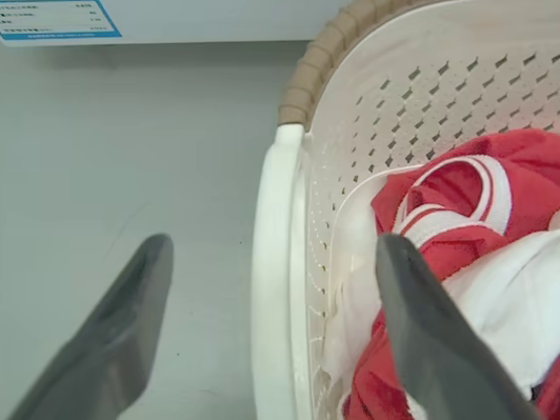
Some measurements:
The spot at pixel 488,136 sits 249 mm from the camera.
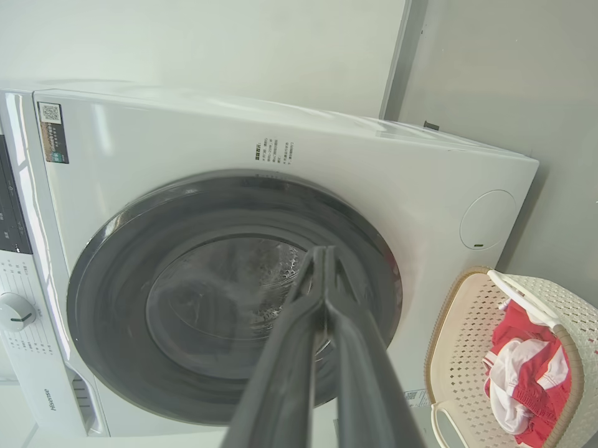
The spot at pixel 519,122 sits 546 mm from the camera.
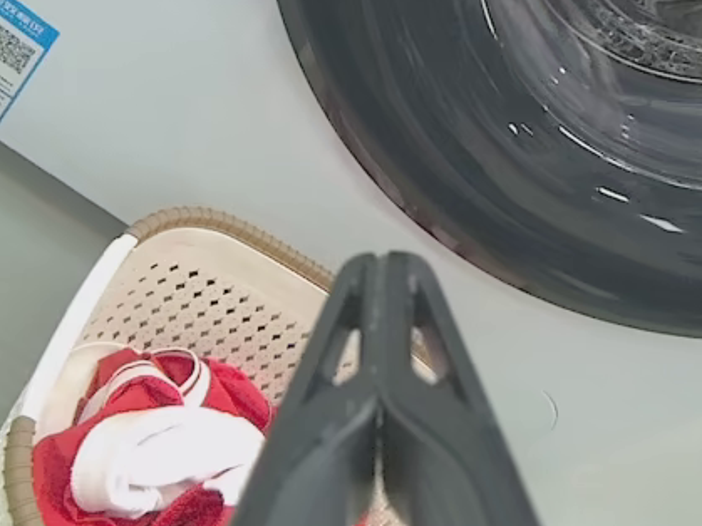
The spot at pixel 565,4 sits 437 mm from the camera.
